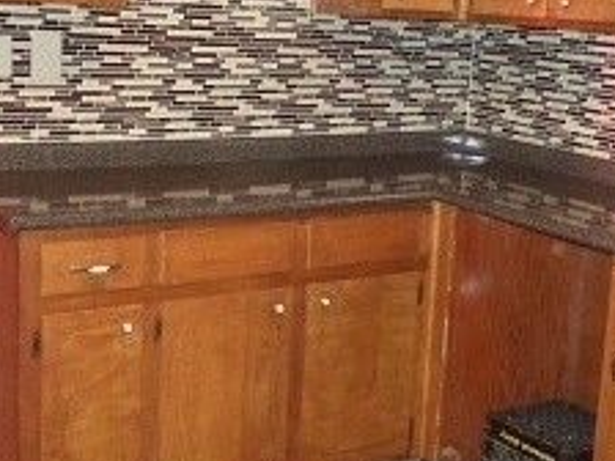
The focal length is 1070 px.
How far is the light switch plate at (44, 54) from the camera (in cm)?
300.6
